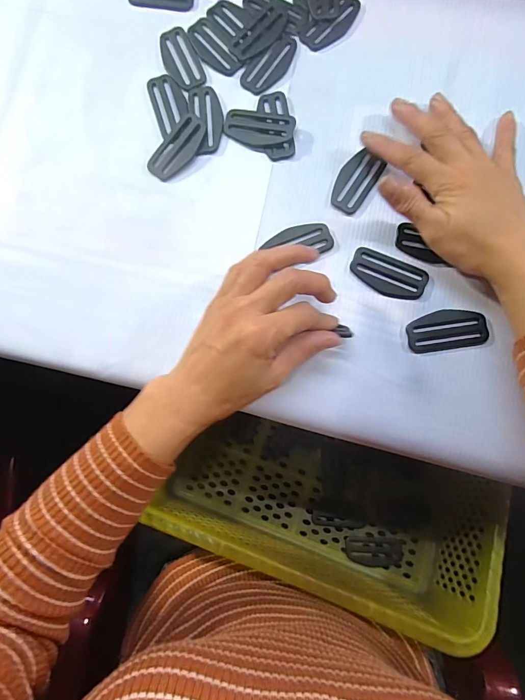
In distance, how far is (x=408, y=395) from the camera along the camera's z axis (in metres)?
0.29

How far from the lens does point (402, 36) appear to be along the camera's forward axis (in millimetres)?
329

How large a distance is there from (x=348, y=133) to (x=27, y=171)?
0.28m

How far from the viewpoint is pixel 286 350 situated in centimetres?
25.7

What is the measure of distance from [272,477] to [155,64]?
0.43 metres

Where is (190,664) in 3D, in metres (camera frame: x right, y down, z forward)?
(-0.036, 0.158, 0.190)

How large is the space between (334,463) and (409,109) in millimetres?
359

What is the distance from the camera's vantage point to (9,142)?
1.100 feet

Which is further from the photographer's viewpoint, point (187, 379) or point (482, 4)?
point (482, 4)

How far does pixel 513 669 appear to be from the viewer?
405 mm

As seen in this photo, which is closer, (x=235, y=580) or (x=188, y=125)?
(x=188, y=125)

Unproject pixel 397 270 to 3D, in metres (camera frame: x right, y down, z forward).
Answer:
(0.105, -0.062, 0.299)

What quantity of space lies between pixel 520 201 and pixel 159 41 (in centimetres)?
33.0

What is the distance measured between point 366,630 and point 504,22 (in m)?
0.52

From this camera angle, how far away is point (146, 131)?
1.073 feet

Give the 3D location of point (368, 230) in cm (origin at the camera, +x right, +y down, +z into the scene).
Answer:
(8.5, -9.6, 30.6)

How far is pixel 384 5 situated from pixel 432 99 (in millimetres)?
104

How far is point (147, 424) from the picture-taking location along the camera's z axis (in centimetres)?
25.1

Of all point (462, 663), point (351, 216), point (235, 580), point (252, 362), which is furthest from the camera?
point (462, 663)

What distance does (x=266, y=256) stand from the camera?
0.810ft

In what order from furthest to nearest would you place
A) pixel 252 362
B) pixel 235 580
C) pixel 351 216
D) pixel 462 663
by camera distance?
pixel 462 663
pixel 235 580
pixel 351 216
pixel 252 362

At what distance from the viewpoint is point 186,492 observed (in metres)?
0.44

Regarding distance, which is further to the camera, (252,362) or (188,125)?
(188,125)
